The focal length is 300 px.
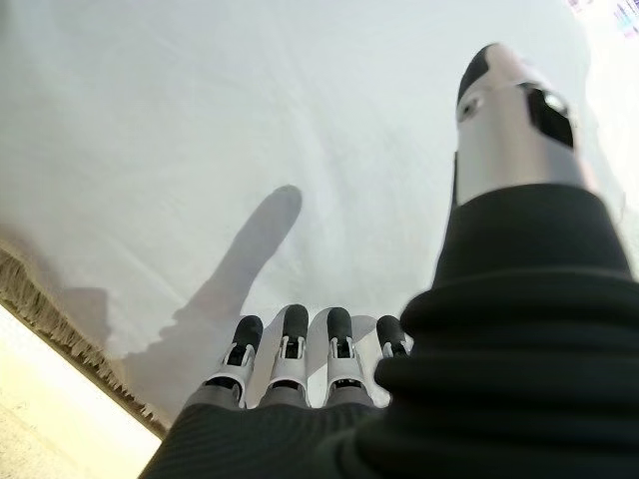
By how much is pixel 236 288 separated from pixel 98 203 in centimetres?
8.6

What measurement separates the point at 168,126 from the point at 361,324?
149mm

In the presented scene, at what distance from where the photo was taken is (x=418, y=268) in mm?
192

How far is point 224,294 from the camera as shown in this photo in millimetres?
180

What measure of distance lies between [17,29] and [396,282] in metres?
0.214

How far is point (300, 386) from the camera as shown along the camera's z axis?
0.100 meters

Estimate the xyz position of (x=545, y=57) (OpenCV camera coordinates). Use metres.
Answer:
(0.131, -0.106, 0.173)

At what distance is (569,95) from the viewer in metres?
0.179

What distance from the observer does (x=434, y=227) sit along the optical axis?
7.58 inches

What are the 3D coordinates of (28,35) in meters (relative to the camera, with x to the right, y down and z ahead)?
(-0.113, -0.083, 0.120)

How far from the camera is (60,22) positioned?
0.393 ft

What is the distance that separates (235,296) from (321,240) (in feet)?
0.201

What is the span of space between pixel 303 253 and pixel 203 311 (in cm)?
6.8

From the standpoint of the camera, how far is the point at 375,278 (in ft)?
0.618

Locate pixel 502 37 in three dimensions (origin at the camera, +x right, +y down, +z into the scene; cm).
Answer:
(9.9, -10.8, 16.1)

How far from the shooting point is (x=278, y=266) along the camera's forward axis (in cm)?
18.3

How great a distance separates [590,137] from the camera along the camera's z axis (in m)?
0.192

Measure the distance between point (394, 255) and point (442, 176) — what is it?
55mm
